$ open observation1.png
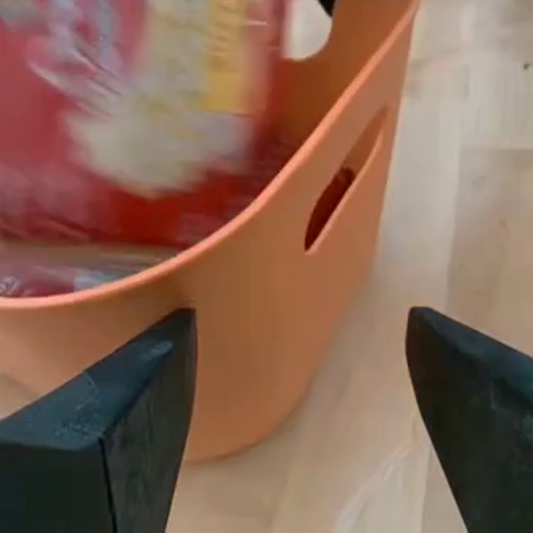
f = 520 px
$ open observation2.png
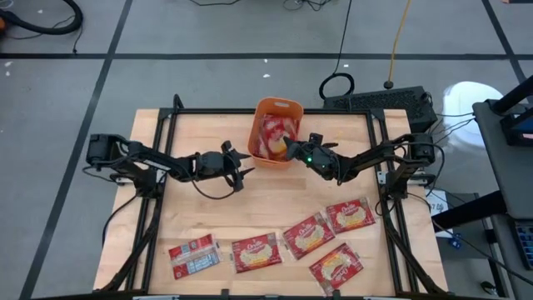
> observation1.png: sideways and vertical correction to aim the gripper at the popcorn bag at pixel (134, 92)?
58 millimeters to the left; 44 millimeters up
